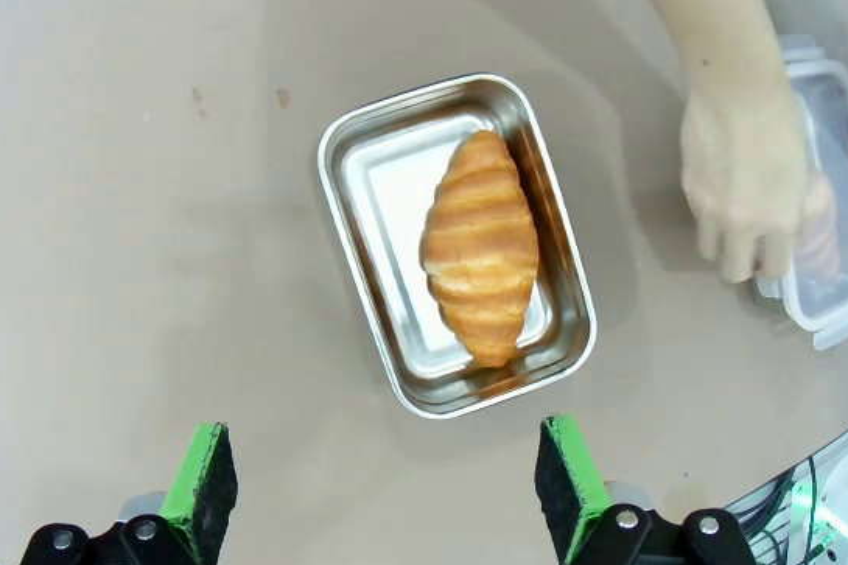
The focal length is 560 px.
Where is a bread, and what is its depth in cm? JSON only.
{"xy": [480, 254], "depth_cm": 32.2}
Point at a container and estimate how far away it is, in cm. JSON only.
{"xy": [386, 153], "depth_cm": 35.6}
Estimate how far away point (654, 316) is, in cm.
37.3
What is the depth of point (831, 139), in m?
0.359
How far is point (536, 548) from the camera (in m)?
0.392
